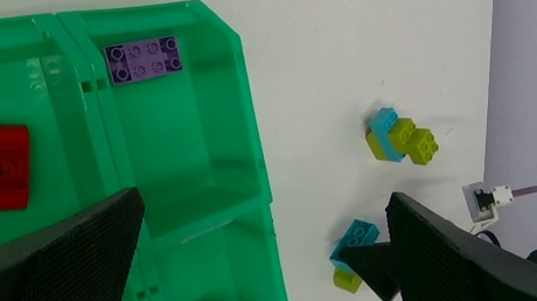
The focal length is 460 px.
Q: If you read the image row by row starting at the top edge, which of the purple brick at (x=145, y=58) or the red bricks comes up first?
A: the purple brick
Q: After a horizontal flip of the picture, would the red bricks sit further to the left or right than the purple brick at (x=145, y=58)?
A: right
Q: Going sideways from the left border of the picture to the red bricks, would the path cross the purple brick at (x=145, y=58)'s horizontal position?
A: no
